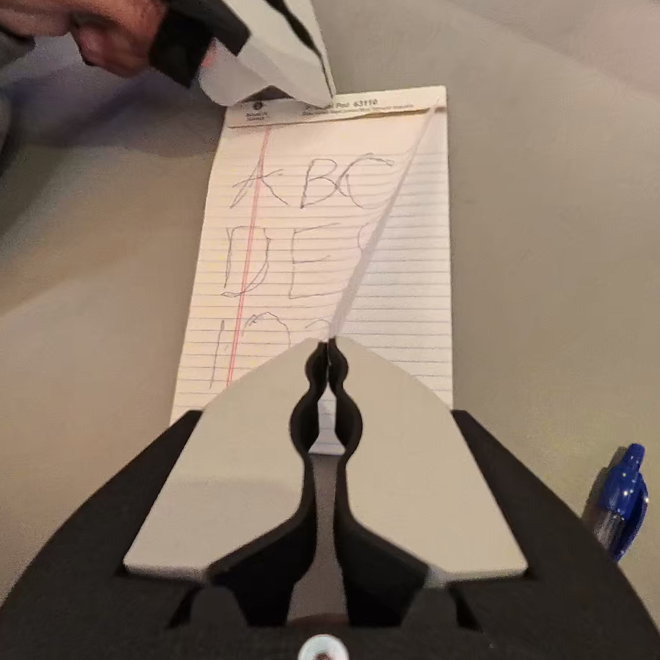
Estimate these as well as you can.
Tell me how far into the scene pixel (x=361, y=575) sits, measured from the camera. about 6.9 centimetres
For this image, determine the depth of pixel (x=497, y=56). about 25.6 centimetres
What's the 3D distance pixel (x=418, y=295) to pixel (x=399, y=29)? about 18.1 centimetres
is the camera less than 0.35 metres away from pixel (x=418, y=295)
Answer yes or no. yes
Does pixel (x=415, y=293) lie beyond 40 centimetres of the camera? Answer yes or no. no
